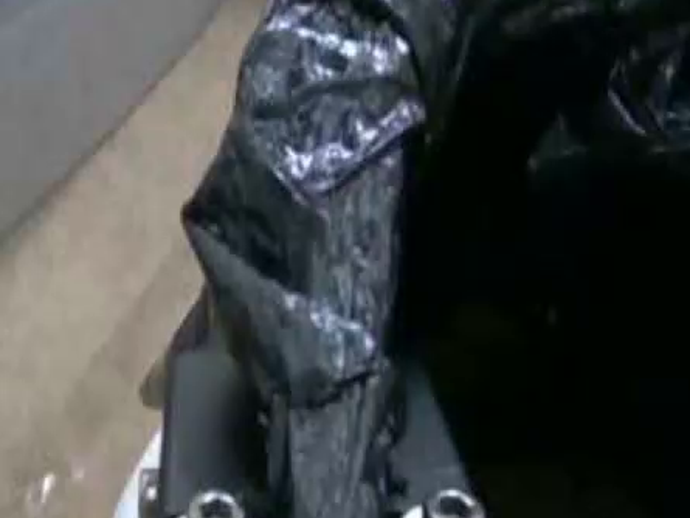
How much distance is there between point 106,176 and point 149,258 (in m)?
0.117

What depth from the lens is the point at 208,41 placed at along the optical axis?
3.631 ft

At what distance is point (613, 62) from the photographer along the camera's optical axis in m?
0.186

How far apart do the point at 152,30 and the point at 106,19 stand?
0.411 ft

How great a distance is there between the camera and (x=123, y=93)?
2.908 ft

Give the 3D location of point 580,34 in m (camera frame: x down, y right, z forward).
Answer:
(-0.036, 0.050, 0.178)

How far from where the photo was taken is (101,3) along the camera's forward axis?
0.781 meters

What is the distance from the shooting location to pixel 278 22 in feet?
0.389

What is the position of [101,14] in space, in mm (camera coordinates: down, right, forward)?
(-193, -256, 787)

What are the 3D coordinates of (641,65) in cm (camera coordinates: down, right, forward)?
(-3.2, 6.6, 18.8)

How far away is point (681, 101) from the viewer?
0.193 metres

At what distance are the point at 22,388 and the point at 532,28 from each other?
1.809ft

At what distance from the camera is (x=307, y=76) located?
0.114 m

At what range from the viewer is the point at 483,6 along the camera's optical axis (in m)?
0.148

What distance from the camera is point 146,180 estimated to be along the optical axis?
849mm
